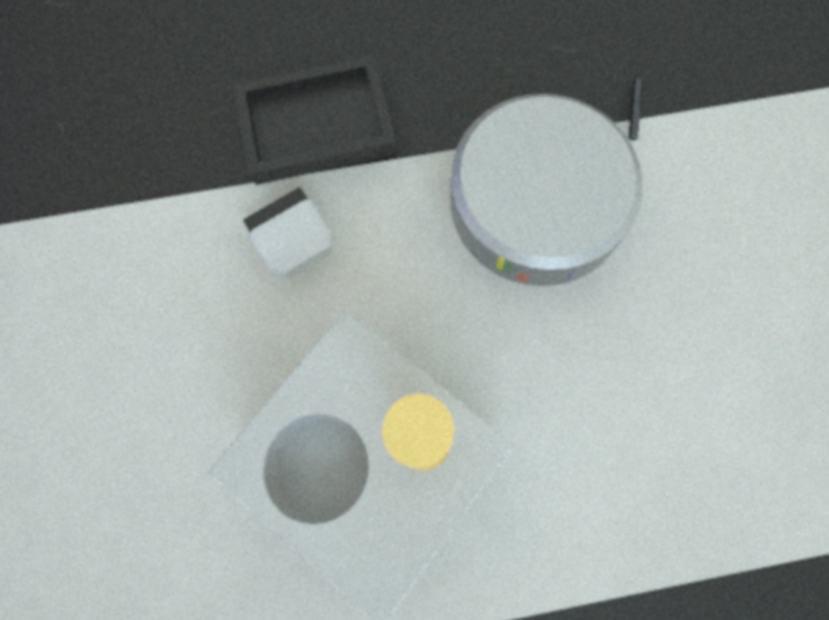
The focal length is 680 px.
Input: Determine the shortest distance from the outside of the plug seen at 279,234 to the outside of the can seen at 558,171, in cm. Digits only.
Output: 5.7
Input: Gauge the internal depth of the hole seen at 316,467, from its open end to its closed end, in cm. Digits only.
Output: 2.0
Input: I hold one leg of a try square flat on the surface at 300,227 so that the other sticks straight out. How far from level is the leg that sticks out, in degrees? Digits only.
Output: 90
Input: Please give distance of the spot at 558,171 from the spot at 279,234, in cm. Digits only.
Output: 13.0
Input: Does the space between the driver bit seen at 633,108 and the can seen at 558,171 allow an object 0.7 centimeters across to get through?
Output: Yes
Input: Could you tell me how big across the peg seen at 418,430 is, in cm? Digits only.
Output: 1.7
